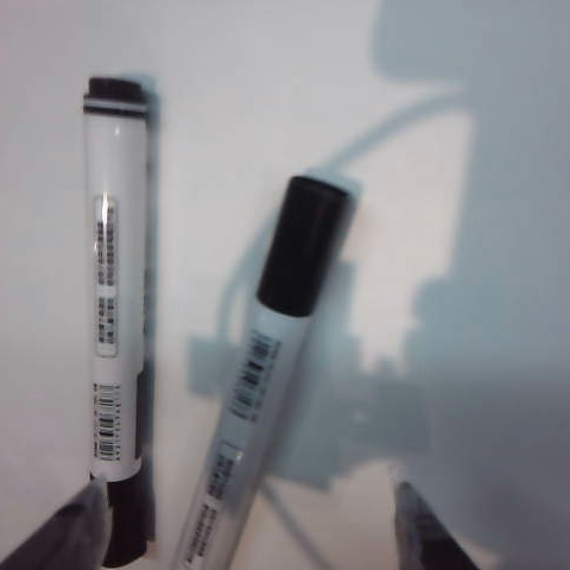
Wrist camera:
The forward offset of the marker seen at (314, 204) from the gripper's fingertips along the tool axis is 4.8cm.
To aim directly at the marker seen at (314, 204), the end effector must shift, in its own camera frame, up.
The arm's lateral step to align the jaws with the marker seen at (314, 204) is 1.1cm right.
